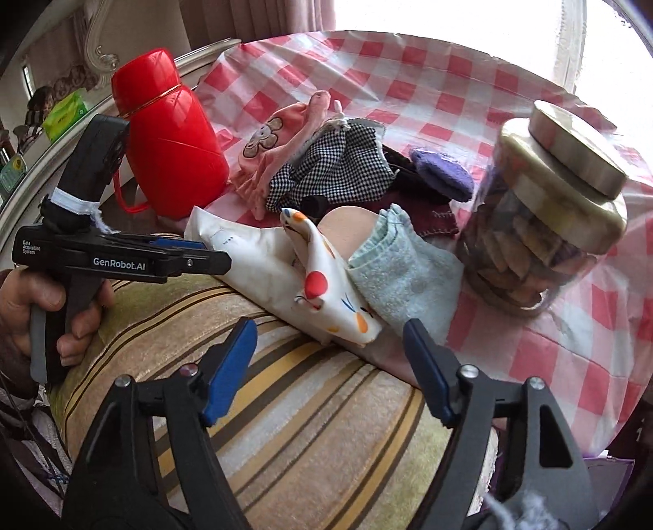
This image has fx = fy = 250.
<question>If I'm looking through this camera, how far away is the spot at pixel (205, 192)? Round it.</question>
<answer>approximately 12 inches</answer>
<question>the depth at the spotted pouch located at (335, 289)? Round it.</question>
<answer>approximately 5 inches</answer>
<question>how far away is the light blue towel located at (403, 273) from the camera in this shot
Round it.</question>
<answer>approximately 7 inches</answer>
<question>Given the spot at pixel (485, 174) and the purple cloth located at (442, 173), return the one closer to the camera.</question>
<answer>the spot at pixel (485, 174)</answer>
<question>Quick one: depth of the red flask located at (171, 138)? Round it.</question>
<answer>approximately 9 inches</answer>
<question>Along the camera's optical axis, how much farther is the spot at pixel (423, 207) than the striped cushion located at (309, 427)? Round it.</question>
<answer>approximately 6 inches</answer>
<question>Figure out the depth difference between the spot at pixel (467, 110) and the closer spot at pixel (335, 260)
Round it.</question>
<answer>approximately 10 inches</answer>
